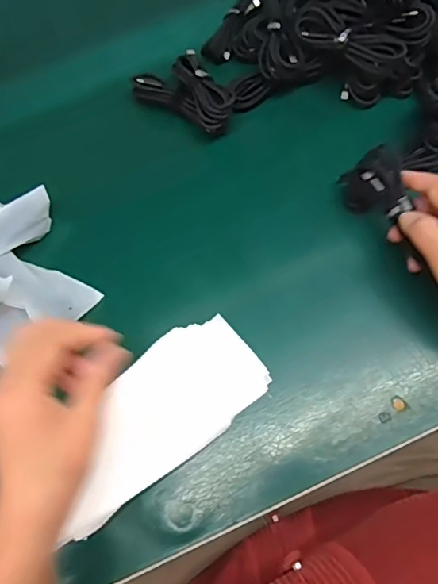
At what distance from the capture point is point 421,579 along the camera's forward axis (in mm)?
220

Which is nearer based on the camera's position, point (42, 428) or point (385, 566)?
point (385, 566)

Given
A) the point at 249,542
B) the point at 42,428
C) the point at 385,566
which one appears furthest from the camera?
the point at 249,542

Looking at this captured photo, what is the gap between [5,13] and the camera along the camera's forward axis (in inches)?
23.45

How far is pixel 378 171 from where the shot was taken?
1.307ft

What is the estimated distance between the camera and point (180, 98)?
0.487 metres

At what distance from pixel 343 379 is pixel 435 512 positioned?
0.507 ft

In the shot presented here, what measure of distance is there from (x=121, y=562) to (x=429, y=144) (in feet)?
1.480

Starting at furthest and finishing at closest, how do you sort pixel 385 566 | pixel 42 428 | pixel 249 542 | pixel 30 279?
pixel 30 279, pixel 249 542, pixel 42 428, pixel 385 566

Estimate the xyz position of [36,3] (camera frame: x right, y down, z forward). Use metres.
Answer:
(-0.237, -0.374, 0.607)

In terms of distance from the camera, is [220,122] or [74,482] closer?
[74,482]

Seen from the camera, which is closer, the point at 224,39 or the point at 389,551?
the point at 389,551

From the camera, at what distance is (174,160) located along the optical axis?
1.697 feet

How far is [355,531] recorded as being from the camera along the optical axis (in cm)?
25.5

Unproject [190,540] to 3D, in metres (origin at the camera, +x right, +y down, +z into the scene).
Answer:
(-0.022, 0.194, 0.365)

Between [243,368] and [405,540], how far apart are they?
7.34 inches

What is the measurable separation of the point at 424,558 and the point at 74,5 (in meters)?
0.709

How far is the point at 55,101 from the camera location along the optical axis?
50.0cm

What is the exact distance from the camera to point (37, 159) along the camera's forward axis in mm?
488

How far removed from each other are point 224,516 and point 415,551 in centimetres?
17.1

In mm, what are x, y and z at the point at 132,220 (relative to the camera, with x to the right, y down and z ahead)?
(-94, -78, 512)

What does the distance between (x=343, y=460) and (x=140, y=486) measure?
0.165m

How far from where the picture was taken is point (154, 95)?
0.496m
